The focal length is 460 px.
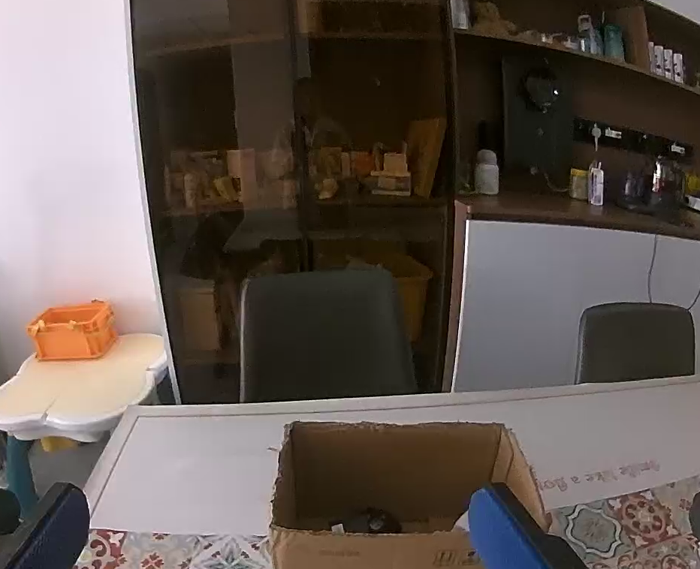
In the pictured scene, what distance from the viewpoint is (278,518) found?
1.160ft

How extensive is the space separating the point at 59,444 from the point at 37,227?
836 millimetres

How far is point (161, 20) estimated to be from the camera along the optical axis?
1.022 metres

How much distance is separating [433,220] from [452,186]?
14.8 cm

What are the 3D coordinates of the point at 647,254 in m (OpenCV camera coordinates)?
(0.928, -0.127, 1.218)

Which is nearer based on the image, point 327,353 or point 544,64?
point 327,353

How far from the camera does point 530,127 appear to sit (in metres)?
1.434

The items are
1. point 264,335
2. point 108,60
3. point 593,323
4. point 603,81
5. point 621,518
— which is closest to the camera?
point 621,518

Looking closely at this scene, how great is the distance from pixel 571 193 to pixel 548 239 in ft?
1.401

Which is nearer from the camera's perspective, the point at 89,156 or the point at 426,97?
the point at 426,97

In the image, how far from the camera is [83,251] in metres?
1.516

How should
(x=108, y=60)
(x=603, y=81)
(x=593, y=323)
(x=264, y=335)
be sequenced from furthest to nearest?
(x=603, y=81) > (x=108, y=60) > (x=264, y=335) > (x=593, y=323)

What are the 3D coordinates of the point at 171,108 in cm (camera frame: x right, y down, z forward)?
(-46.4, -49.8, 113.3)

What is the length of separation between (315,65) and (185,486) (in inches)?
41.91

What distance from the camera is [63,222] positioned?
1.475 meters

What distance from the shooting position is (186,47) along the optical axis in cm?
106.1

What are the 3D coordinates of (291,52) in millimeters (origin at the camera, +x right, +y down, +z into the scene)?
(-131, -622, 1116)

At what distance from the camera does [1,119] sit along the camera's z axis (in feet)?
4.329

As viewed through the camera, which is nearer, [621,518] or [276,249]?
[621,518]

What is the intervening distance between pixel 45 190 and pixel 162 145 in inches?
26.19

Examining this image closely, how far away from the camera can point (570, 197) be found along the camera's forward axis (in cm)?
145.5

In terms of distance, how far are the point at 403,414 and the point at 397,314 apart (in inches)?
14.84

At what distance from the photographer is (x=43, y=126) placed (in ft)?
4.468
